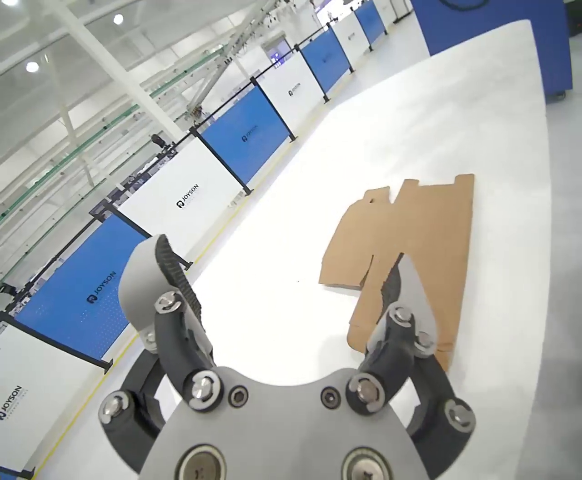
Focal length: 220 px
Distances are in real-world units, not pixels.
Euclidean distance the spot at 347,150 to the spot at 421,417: 527 millimeters
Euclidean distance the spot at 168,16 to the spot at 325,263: 6384 millimeters
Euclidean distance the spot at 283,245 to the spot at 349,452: 357 millimeters
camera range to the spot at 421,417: 67 millimeters
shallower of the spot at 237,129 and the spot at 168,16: the spot at 237,129
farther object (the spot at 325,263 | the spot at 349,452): the spot at 325,263
